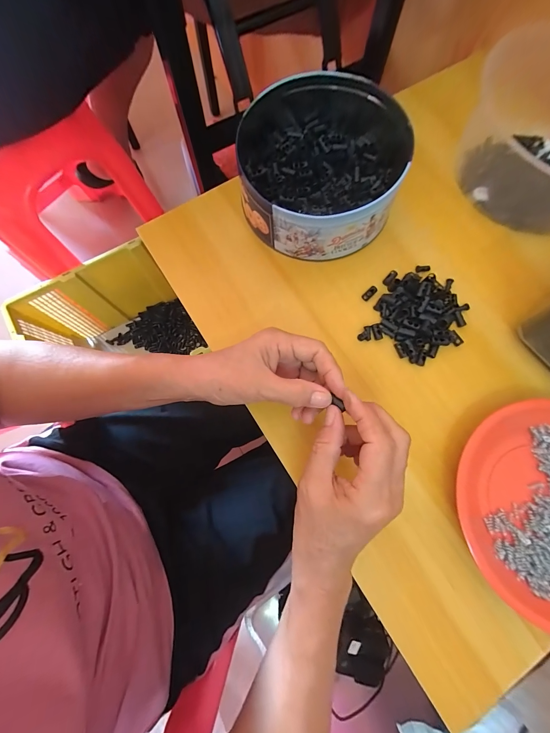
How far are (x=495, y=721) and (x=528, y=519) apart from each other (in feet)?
0.863

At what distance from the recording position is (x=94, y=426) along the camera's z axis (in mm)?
397

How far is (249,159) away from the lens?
13.66 inches

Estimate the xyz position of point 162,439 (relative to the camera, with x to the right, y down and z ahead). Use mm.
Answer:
(-163, 105, 414)

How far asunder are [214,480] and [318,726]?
26.0 centimetres

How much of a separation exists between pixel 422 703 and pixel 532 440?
1.544ft

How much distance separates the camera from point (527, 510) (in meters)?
0.274

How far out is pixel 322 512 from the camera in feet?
0.670

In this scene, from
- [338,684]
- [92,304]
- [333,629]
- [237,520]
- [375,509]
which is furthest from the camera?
[92,304]

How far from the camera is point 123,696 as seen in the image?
0.254 meters

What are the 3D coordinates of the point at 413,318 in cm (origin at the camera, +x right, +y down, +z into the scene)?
(15.4, -5.4, 31.0)

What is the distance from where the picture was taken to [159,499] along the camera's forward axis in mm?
397

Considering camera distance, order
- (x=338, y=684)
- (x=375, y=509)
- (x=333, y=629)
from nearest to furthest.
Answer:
(x=375, y=509)
(x=333, y=629)
(x=338, y=684)

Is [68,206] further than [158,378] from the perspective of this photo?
Yes

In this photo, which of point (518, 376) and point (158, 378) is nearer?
point (158, 378)

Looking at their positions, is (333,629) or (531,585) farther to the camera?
(531,585)

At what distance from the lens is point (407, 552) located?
274 mm

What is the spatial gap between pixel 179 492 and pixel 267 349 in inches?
11.28

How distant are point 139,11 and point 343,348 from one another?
1.843 feet

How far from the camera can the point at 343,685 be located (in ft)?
1.608

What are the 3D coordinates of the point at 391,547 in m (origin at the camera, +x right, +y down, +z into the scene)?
(0.113, 0.175, 0.276)

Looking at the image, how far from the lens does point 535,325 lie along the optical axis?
0.283 meters

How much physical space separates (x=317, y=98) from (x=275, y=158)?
0.094 m
